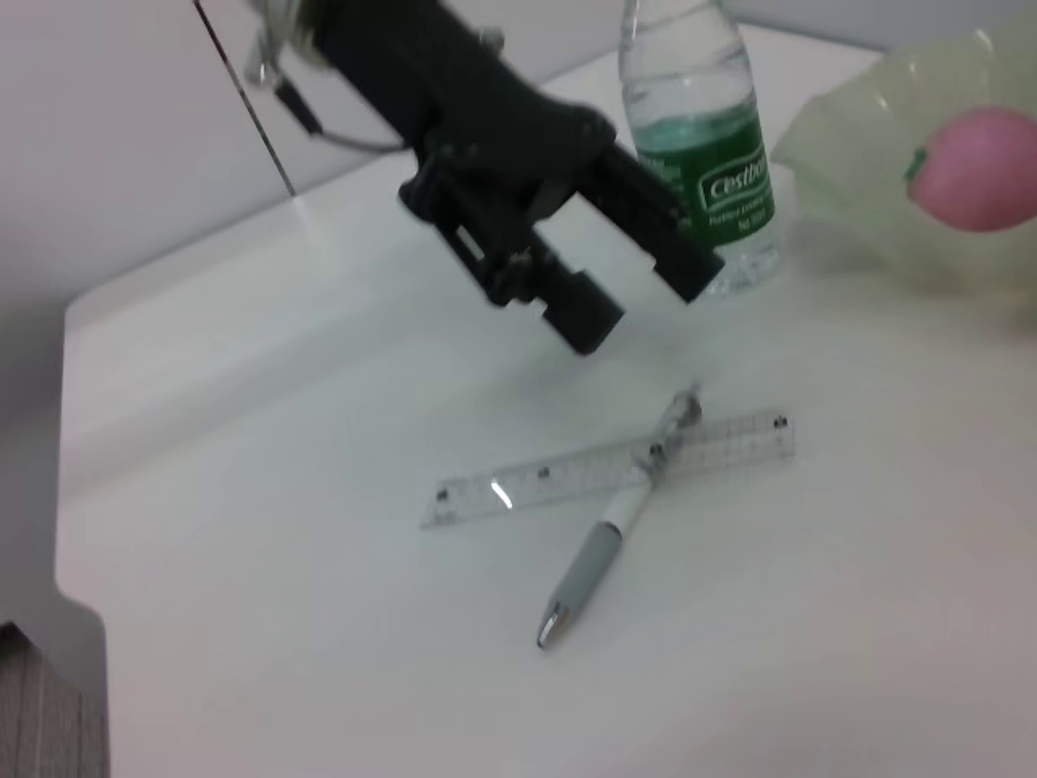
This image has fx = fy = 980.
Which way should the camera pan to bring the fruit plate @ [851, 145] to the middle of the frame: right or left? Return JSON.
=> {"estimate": "right"}
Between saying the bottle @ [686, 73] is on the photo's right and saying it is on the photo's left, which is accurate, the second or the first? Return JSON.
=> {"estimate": "the first"}
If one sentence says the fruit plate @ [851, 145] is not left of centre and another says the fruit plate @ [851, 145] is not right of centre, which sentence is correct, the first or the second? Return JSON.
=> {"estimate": "the first"}
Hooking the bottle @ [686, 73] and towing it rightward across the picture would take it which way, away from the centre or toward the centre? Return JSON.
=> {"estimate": "away from the centre"}
